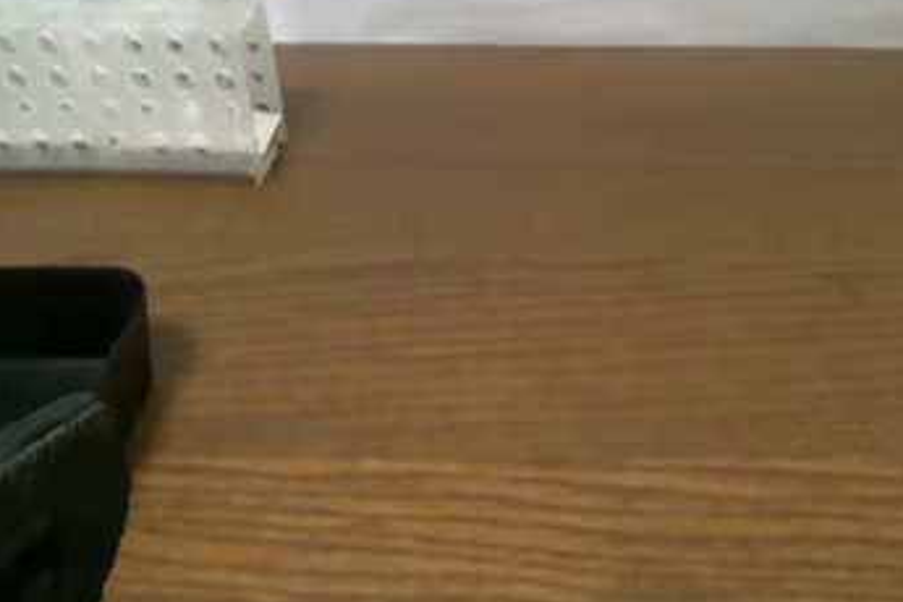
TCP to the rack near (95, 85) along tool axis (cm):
35.0
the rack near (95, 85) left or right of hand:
left
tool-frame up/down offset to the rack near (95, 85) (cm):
down by 9.4
